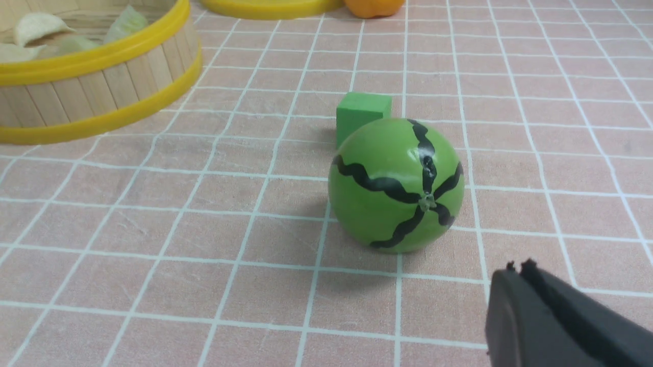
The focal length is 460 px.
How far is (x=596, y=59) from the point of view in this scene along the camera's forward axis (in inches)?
18.04

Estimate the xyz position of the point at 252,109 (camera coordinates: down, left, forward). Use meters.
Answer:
(-0.072, 0.073, 0.406)

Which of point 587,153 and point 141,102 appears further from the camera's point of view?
point 141,102

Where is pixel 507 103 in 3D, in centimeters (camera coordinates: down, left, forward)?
(-7.8, -15.0, 40.5)

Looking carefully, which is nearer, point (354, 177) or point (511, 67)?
point (354, 177)

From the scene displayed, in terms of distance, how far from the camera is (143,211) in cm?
31.6

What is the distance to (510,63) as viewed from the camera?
0.457 meters

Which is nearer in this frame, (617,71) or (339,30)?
(617,71)

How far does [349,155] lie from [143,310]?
143 mm

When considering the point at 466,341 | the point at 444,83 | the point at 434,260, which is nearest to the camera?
the point at 466,341

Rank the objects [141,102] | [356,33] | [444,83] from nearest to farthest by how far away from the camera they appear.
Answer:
1. [141,102]
2. [444,83]
3. [356,33]

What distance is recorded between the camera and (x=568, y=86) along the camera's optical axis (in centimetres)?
42.1

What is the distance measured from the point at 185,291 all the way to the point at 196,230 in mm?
48

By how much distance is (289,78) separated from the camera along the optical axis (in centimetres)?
44.6

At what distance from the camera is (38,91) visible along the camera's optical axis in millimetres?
346

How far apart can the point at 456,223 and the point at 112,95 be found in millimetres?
285

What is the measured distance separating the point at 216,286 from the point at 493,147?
0.230 meters

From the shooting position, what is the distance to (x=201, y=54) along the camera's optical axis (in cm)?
46.7

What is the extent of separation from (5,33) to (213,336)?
417mm

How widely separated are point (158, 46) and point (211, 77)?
0.071 metres

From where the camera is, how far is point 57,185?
33.9cm

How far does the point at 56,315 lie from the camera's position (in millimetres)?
258

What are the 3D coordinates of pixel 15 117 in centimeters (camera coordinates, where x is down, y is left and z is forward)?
(-5.7, 24.6, 35.6)
